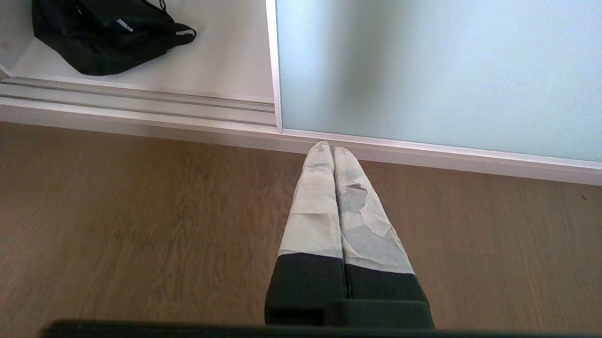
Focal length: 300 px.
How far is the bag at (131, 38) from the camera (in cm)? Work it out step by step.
True size ≈ 40.3 cm
Endpoints: (36, 38), (194, 38)
Size in pixels = 194 − 36 = 158 px
Distance = focal length × true size / size in pixels = 300 × 40.3 / 158 = 76.5 cm
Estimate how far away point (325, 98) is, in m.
0.617
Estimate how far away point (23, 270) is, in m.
0.661
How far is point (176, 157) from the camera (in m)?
0.791
